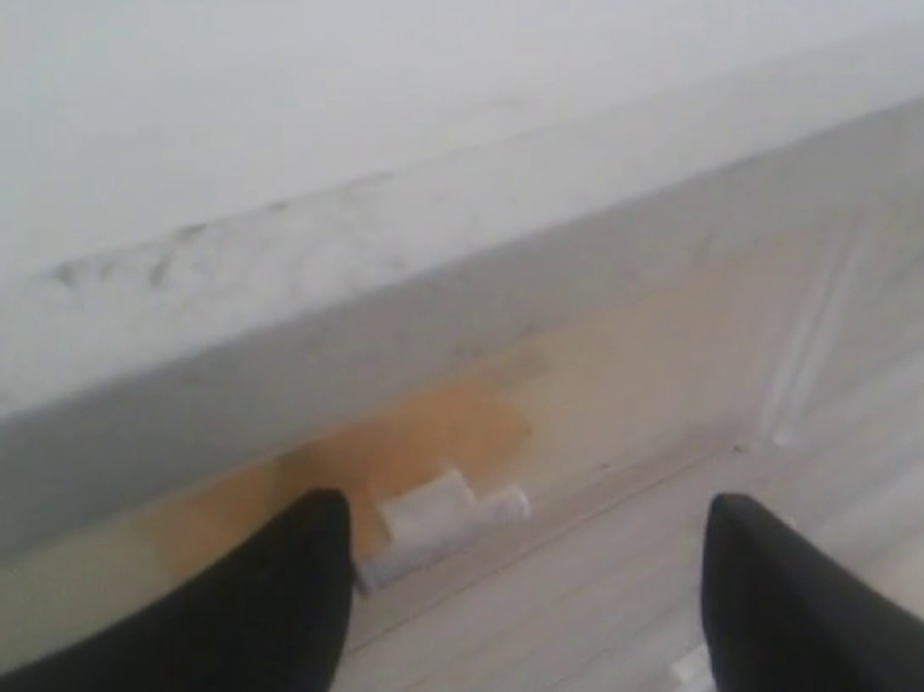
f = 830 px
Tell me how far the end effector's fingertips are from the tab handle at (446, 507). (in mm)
24 millimeters
